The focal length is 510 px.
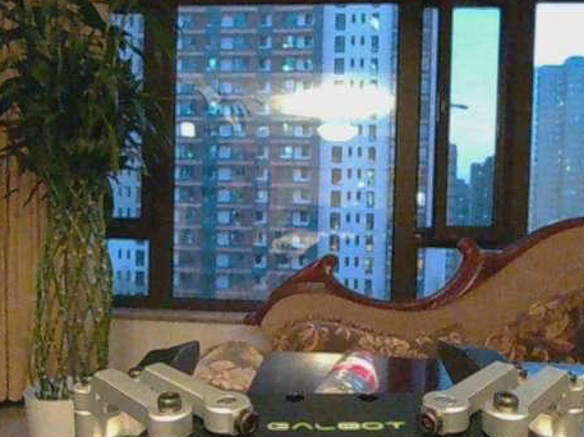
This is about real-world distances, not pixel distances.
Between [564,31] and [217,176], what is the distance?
6.507 ft

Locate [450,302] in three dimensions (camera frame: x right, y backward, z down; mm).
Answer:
(621, -1959, 328)

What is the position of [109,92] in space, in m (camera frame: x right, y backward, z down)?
(-0.620, -1.721, -0.427)

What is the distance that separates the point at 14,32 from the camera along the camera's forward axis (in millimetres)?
1754

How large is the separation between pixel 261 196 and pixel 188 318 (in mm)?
782

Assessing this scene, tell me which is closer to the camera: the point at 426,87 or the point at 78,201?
the point at 78,201

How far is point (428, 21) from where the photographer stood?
268.9 centimetres

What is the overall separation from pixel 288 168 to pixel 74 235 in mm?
1236

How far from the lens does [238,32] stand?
2.734 m

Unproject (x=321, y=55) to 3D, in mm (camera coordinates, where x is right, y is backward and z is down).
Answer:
(158, -2727, -874)

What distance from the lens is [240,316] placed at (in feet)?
8.987

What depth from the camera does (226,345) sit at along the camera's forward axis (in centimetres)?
168.2

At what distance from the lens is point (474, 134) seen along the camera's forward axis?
2648 millimetres

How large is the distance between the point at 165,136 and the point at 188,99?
248 millimetres

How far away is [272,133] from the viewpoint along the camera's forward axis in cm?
275.0

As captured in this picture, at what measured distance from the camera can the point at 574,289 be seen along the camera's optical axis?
174.2 centimetres

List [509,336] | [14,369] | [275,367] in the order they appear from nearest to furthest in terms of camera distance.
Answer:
1. [275,367]
2. [509,336]
3. [14,369]

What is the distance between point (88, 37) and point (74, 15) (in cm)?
32.2

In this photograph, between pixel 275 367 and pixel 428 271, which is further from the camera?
pixel 428 271

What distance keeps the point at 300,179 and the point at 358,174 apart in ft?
1.027

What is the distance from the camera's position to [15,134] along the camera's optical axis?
74.69 inches

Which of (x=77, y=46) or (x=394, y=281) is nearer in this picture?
(x=77, y=46)

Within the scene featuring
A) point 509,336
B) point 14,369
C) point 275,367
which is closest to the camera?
point 275,367
